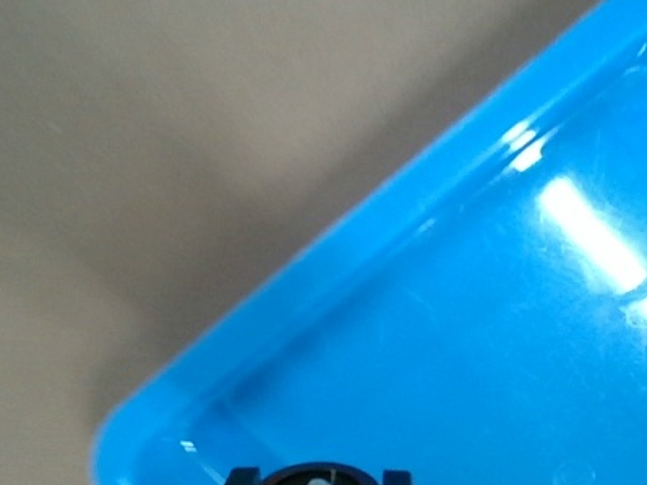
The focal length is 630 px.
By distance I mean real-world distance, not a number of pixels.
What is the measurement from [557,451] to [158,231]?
0.165 meters

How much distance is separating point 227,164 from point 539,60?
104 millimetres

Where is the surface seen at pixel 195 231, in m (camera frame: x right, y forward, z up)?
(-0.044, 0.221, 0.004)

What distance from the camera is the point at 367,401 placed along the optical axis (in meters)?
0.225

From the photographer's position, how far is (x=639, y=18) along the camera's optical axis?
163 mm

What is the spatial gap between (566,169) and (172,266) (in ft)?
0.451

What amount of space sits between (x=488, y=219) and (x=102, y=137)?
131 millimetres

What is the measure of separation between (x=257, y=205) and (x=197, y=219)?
0.022 metres

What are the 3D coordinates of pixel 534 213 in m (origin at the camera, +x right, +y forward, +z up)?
(0.069, 0.204, 0.009)

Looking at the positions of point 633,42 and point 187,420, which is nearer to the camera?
point 633,42

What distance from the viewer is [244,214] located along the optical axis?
218 mm

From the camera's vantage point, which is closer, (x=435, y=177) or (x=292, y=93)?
(x=435, y=177)

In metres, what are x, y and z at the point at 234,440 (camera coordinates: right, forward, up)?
(-0.034, 0.234, -0.075)

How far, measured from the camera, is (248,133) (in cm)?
21.2

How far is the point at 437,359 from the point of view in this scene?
0.218 meters

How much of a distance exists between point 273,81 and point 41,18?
0.076m

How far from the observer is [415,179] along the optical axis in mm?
177

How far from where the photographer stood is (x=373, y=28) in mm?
201

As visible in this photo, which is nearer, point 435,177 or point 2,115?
point 435,177

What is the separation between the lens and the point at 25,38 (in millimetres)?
212

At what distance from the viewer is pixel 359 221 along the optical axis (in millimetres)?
181
